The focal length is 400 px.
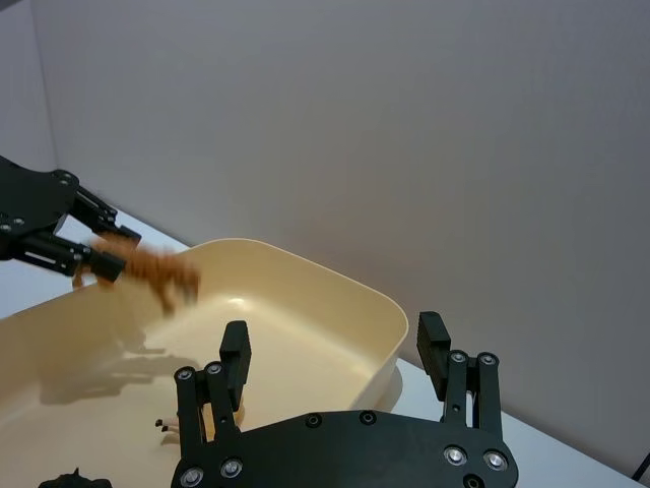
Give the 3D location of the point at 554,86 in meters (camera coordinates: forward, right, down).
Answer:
(0.299, 0.172, -0.119)

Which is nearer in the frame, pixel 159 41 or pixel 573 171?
pixel 573 171

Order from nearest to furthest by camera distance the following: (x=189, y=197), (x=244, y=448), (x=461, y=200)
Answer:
1. (x=244, y=448)
2. (x=461, y=200)
3. (x=189, y=197)

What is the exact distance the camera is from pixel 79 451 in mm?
304

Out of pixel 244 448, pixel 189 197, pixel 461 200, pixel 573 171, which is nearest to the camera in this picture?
pixel 244 448

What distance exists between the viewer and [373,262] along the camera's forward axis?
43.3 cm

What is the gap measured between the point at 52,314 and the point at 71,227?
306 millimetres

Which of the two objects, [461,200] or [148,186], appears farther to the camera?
[148,186]

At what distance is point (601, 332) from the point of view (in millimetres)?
334

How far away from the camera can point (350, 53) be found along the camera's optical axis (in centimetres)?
37.9

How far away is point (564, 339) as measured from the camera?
35.0 centimetres

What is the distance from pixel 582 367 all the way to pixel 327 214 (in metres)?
0.284

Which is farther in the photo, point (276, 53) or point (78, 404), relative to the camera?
point (276, 53)

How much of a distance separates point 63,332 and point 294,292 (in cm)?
22.1

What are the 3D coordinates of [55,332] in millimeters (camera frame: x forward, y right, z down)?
(342, -235, 77)

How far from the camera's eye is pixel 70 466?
29.5cm

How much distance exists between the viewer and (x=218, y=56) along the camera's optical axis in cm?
46.4

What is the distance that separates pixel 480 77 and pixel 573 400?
0.977 feet

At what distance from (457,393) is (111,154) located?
2.176ft

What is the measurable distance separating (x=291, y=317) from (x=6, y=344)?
25.7cm

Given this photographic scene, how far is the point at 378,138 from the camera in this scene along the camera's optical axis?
38.9 cm

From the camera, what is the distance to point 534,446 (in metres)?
0.359

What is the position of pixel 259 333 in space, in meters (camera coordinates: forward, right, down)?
(0.437, -0.074, 0.098)
